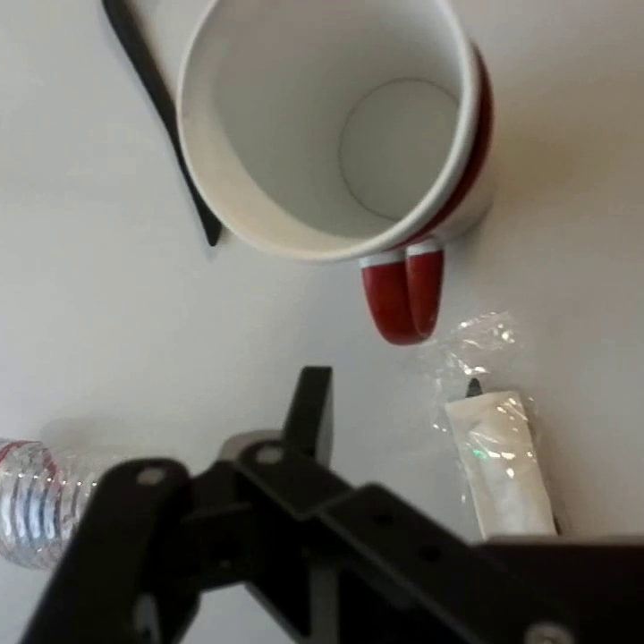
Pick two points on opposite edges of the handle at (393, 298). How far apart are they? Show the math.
Actual size ≈ 3.0 cm
Endpoints: (368, 306), (441, 286)
Size in pixels = √((441 − 368)² + (306 − 286)²) = 76 px
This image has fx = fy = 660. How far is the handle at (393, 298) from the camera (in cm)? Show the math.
Distance from the camera = focal length × actual size ÷ size in pixels = 660 × 3.0 ÷ 76 = 26.1 cm
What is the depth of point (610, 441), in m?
0.312
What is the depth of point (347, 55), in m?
0.260
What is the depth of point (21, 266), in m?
0.395
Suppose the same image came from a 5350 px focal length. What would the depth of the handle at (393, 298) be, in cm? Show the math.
Distance from the camera = focal length × actual size ÷ size in pixels = 5350 × 3.0 ÷ 76 = 211.2 cm
